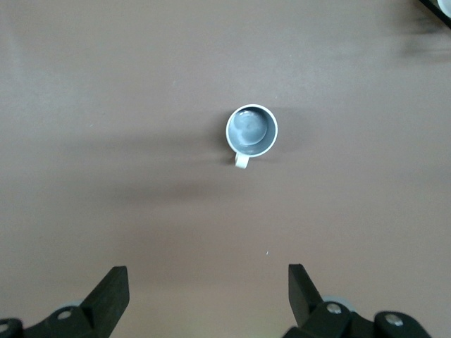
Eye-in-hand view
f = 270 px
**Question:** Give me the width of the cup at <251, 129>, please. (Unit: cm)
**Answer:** The cup at <251, 129>: about 9.5 centimeters.

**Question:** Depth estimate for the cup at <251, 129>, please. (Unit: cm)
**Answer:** Maybe 52.8 centimeters.

